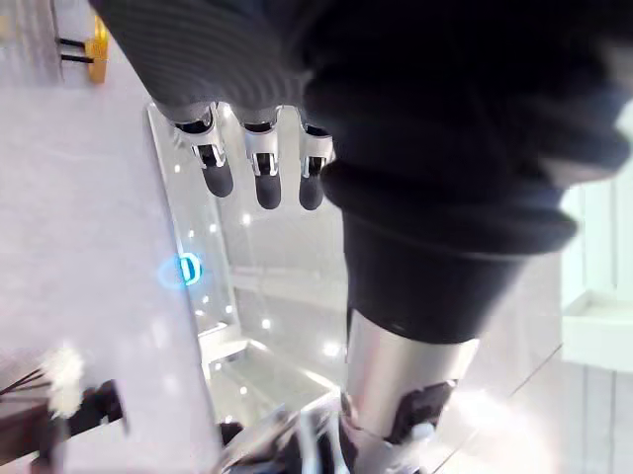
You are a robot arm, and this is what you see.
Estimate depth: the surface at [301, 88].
approx. 6.6 cm

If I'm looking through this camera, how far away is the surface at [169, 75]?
approx. 7.4 cm

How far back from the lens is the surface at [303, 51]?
approx. 5.5 cm

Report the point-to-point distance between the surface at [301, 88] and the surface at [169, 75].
approx. 3.5 cm

